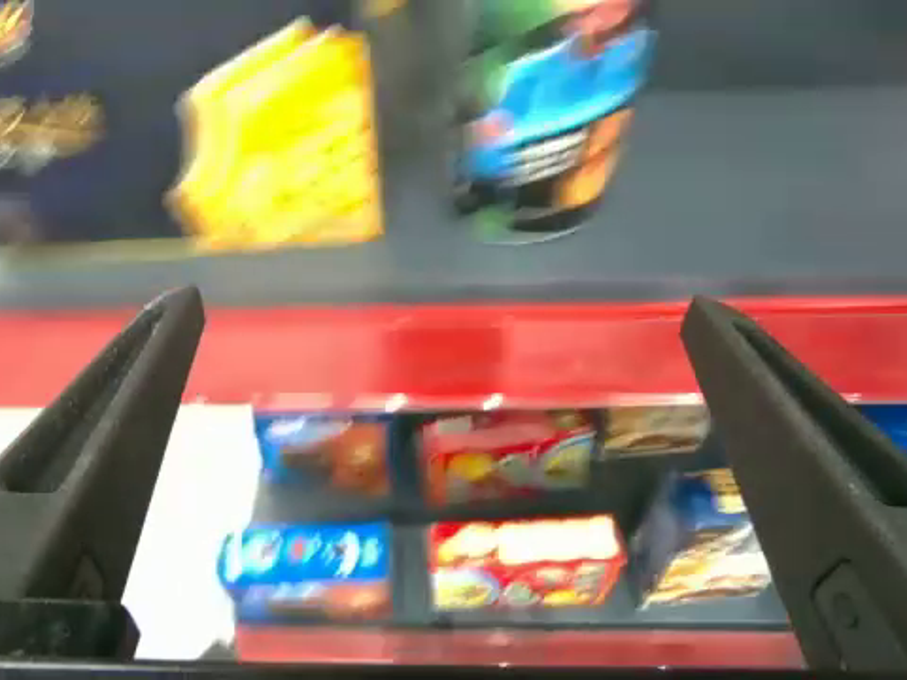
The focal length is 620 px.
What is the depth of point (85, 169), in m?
0.220
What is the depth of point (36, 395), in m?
0.246
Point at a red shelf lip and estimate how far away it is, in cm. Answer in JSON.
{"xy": [375, 357], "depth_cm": 23.2}
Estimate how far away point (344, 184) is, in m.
0.227
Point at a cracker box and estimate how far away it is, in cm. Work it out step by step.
Pixel: (520, 563)
Endpoints: (432, 567), (624, 559)
Size in the image = √((624 − 432)² + (567 − 559)²) = 192 px
True size ≈ 14.4 cm
Depth = focal length × true size ÷ size in the image = 620 × 14.4 ÷ 192 = 46.5 cm
